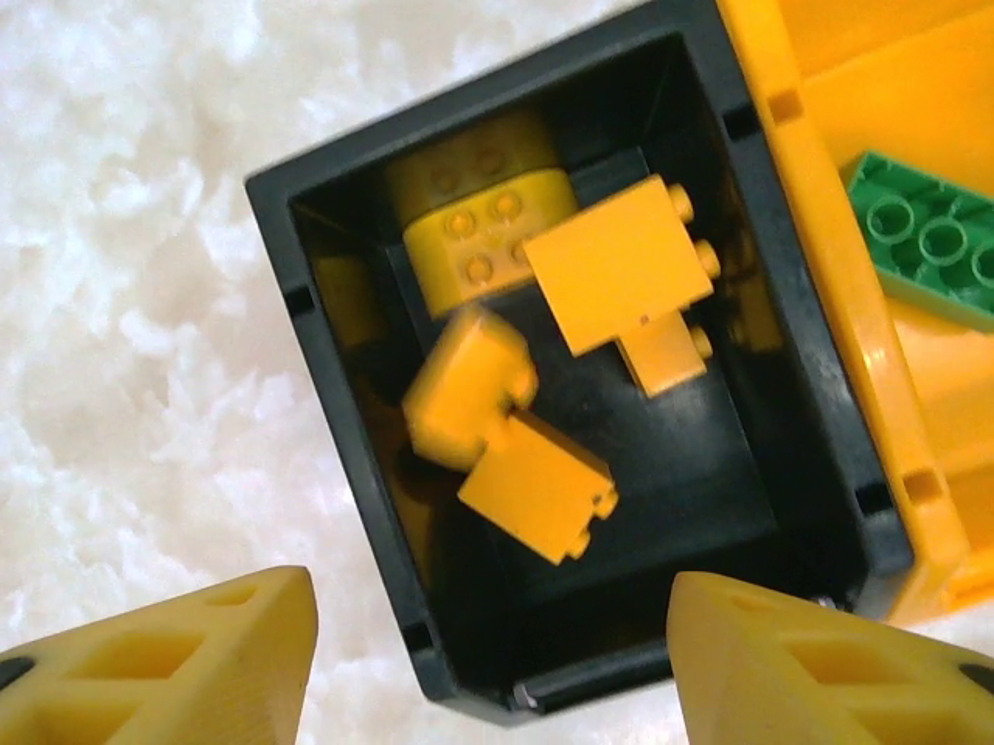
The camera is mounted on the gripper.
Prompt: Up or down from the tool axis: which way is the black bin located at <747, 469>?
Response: down

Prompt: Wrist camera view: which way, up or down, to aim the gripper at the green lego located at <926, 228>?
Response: up

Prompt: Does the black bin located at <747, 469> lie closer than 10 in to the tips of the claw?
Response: yes

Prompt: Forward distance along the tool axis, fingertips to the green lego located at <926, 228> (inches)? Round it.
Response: approx. 4 in

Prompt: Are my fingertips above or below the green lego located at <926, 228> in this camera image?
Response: below

